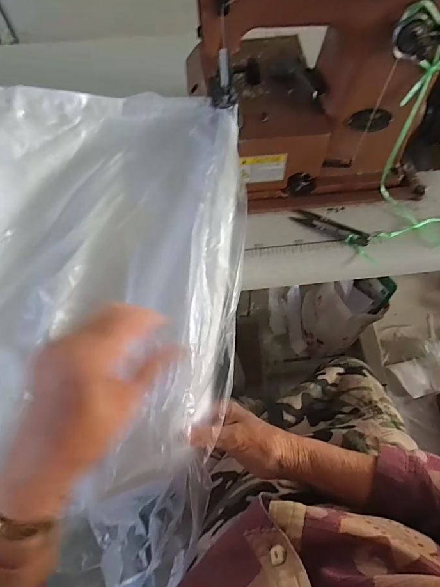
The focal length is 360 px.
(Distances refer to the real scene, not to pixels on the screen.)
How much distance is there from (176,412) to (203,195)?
0.218m

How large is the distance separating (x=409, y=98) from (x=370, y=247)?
0.540 ft

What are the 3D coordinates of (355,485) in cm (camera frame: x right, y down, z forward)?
(13.5, 19.0, 34.1)

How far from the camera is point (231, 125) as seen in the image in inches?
16.05

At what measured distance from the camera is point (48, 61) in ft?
3.669

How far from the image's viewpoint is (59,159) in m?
0.421

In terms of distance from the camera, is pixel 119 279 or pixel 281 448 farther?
pixel 119 279

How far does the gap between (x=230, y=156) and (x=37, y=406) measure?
0.297 meters

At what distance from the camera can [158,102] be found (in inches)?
17.43

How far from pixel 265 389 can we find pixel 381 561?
82.2 cm

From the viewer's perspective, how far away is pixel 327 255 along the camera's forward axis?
445 mm

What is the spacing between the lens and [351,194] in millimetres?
483

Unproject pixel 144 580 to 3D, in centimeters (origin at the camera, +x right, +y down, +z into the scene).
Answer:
(-7.9, 30.6, 37.2)

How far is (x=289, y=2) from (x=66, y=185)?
11.15 inches

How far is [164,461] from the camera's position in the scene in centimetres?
35.7

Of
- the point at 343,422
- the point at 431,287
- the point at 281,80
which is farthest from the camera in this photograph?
the point at 431,287

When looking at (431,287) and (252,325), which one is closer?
(252,325)

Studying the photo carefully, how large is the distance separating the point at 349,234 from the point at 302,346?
2.340 ft

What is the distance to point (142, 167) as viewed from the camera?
1.382 feet

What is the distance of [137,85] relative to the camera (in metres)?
1.178

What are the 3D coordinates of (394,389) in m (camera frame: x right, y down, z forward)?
(0.523, 0.288, 1.042)

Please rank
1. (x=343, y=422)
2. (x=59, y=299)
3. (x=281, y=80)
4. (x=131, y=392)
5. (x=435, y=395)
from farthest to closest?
(x=435, y=395) > (x=343, y=422) > (x=281, y=80) > (x=59, y=299) > (x=131, y=392)

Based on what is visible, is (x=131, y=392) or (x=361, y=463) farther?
(x=361, y=463)
